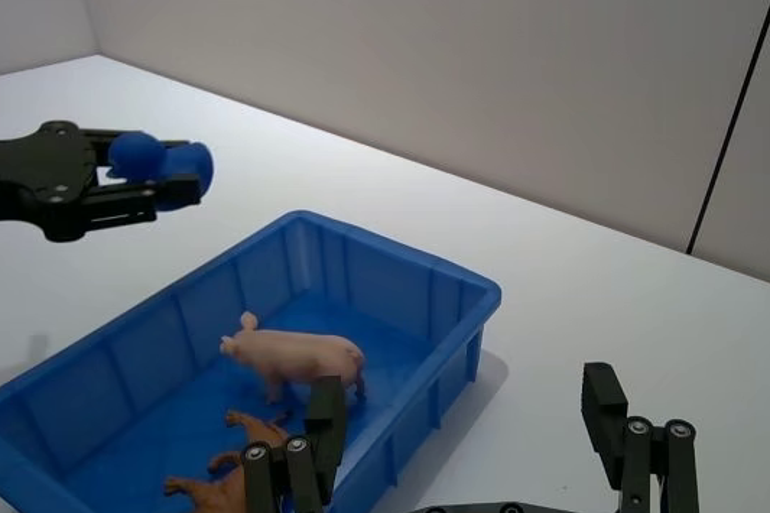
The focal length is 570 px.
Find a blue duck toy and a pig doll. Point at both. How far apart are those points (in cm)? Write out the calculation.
Blue duck toy: at (139, 156), depth ≈ 31.1 cm
Pig doll: at (283, 357), depth ≈ 34.3 cm
Offset in the image plane ≈ 13.7 cm
Depth offset = 34.3 - 31.1 = 3.2 cm
Total distance = √(offset in the image plane² + depth offset²) = √(13.7² + 3.2²) = 14.1 cm
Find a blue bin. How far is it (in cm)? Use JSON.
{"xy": [120, 412], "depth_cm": 34.0}
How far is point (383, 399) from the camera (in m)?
0.375
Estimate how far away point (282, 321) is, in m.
0.429
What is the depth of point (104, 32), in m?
0.928
